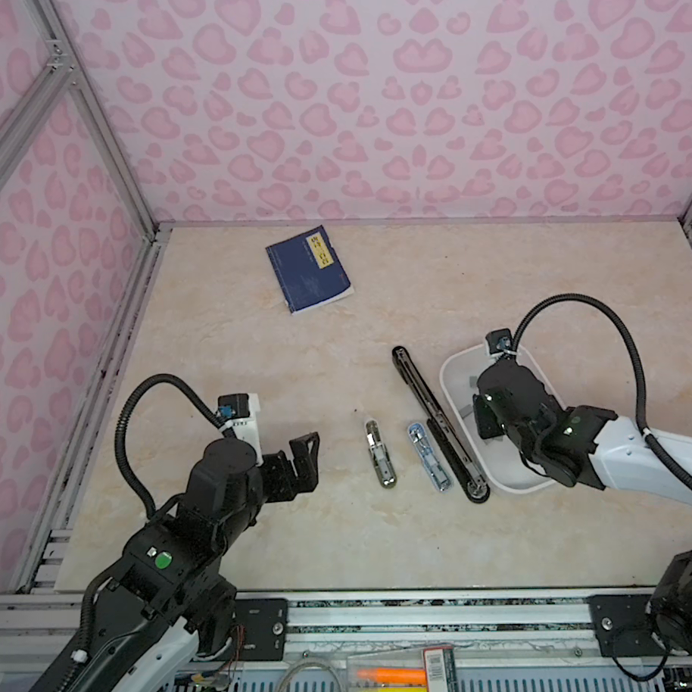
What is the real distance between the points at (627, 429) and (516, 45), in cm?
67.0
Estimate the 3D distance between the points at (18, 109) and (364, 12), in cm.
55.0
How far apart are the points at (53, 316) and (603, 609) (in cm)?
95.1
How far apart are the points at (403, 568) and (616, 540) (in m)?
0.31
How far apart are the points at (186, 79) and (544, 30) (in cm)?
62.8
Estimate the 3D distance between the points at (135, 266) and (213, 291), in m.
0.23
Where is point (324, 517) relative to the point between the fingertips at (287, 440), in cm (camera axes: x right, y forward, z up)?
4.9, 3.6, -12.6
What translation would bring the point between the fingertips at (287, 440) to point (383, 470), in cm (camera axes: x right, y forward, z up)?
13.7, 6.8, -6.7
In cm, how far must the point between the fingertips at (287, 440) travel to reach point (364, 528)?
17.8
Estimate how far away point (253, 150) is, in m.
1.13
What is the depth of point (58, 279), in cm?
96.5
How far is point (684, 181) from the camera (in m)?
1.19
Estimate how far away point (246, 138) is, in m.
1.11
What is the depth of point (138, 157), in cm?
113.9
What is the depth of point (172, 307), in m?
1.10
